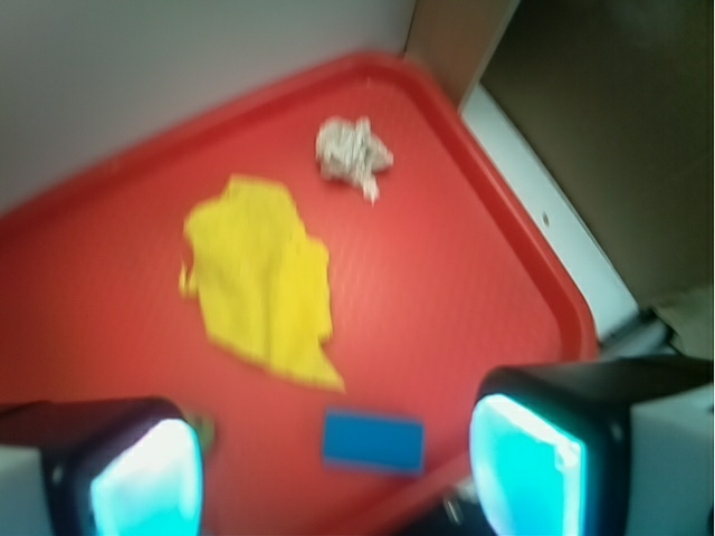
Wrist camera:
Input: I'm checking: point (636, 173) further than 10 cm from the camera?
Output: yes
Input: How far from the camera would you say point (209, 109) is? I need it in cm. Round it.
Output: 28 cm
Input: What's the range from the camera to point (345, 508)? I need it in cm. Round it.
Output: 23 cm
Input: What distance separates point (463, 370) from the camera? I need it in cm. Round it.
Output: 25 cm
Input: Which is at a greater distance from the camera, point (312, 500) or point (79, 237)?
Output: point (79, 237)
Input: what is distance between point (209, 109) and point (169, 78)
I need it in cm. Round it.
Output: 4 cm
